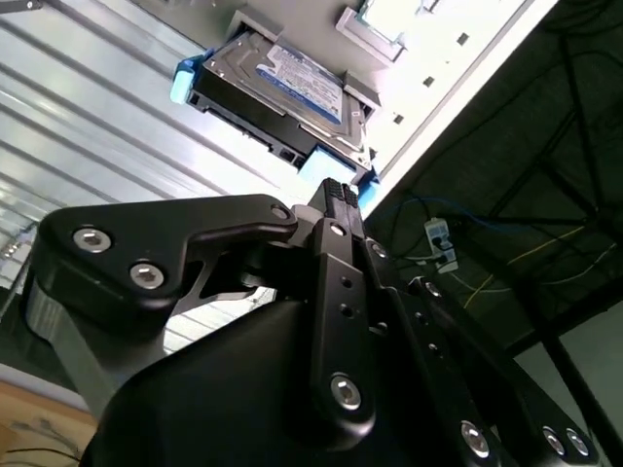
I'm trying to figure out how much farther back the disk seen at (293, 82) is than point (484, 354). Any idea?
5.4 inches
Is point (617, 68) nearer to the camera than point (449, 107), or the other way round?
Point (449, 107)
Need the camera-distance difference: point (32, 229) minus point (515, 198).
-32.2 inches
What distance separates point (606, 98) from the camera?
42.7 inches
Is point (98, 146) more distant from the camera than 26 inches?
No
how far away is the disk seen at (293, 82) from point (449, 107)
6.5 inches
